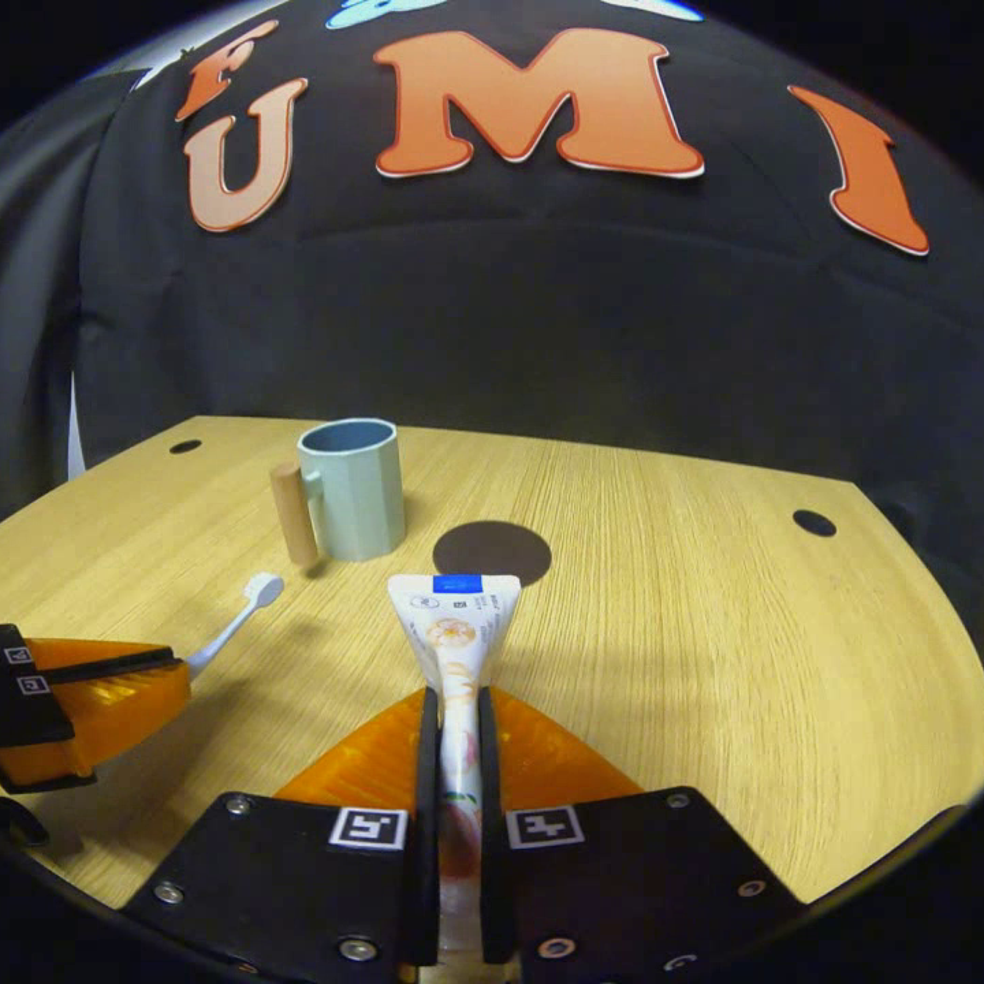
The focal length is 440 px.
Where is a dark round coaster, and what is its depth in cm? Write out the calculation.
Pixel: (480, 548)
Edge pixels: (437, 542), (551, 558)
Apparent size = √((551 - 437)² + (558 - 542)²) = 115 px
Physical size ≈ 9.0 cm
Distance from the camera = focal length × physical size / apparent size = 440 × 9.0 / 115 = 34.4 cm
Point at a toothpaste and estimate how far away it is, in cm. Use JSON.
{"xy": [455, 606], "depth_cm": 15.8}
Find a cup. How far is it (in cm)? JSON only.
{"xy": [334, 489], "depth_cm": 29.2}
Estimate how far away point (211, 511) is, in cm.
40.6
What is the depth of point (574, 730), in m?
0.186
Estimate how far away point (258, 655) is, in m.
0.240
